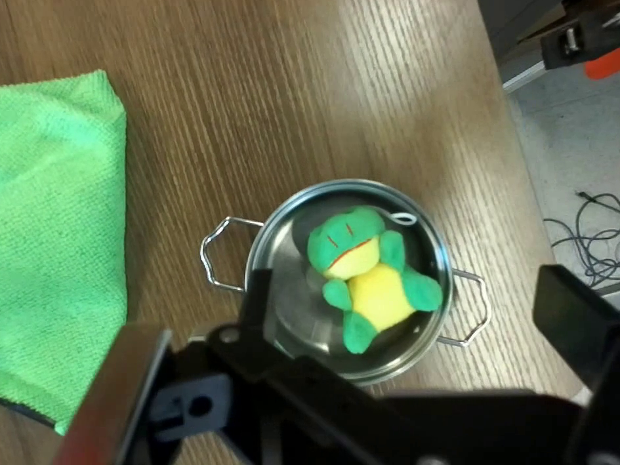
Is the gap between the camera and the green doll near (379, 290) smaller than 10 cm? True or false? false
Is the gap between the camera and the green cloth near (24, 218) smaller than 51 cm? True or false? true
Is the gap between the camera and point (249, 223) smaller than 50 cm? True or false? true
Is the gap between the camera and point (577, 176) smaller than 250 cm? True or false? true
Is the gap between the camera and point (589, 224) smaller than 200 cm? True or false? true
Is the gap between the camera and point (70, 30) smaller than 10 cm? True or false? false
am i right that point (258, 188) is further from camera than point (203, 418)
True or false? true
